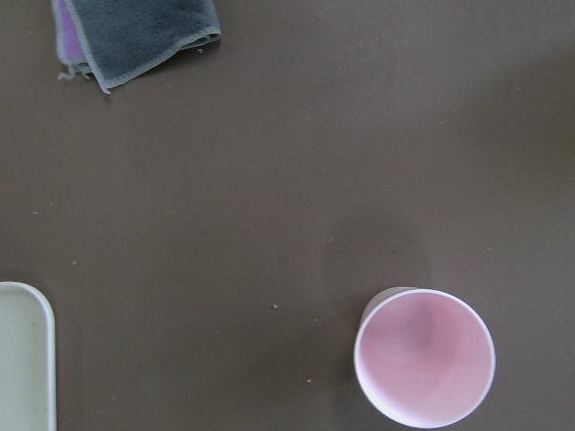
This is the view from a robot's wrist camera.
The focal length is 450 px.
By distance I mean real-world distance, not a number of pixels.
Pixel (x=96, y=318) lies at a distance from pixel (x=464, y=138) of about 31.7 centimetres.
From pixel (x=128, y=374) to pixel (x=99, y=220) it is 12.3 centimetres.
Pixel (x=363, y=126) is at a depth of 34.5 centimetres.
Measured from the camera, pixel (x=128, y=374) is 35.6 centimetres away.
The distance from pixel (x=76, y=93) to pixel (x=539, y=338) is 40.2 centimetres.
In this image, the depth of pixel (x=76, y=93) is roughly 36.5 centimetres.
